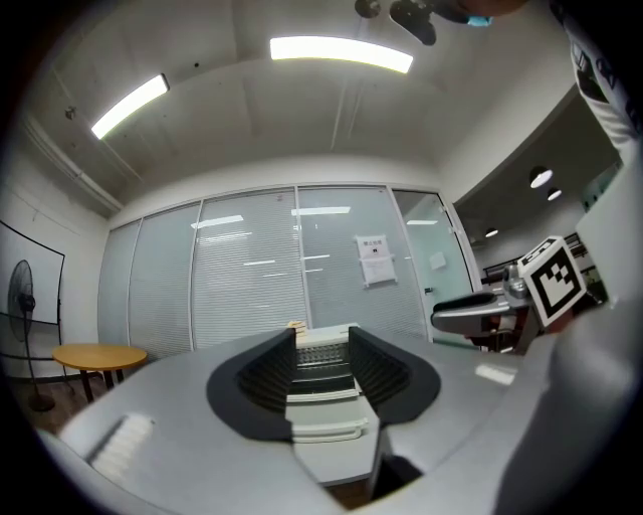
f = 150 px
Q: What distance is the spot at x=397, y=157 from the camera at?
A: About 192.4 cm.
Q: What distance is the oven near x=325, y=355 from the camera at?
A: About 71.7 cm.
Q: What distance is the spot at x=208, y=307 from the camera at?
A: About 106.6 cm.
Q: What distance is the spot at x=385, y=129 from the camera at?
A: About 193.8 cm.
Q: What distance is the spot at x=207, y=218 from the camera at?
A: About 132.9 cm.
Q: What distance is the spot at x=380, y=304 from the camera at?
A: About 123.9 cm.
